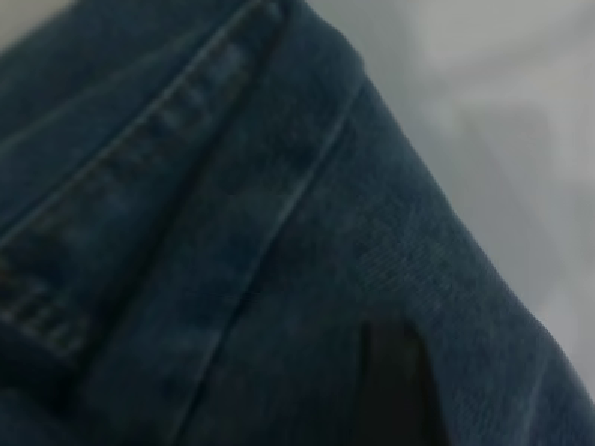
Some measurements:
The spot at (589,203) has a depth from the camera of 255 mm.
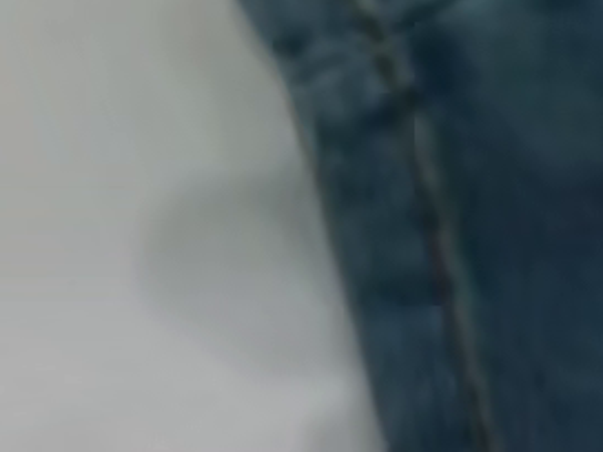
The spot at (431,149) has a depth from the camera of 219 mm.
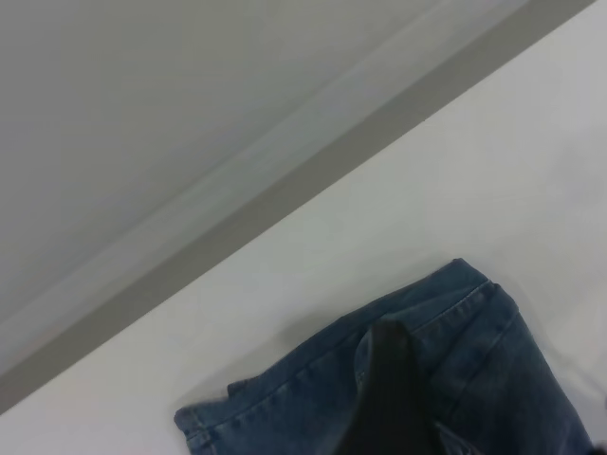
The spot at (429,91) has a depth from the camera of 537 mm.
